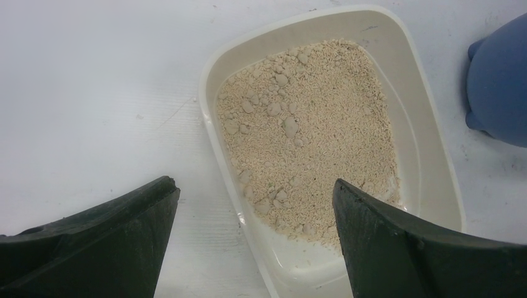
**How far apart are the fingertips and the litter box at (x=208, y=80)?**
~17.4 centimeters

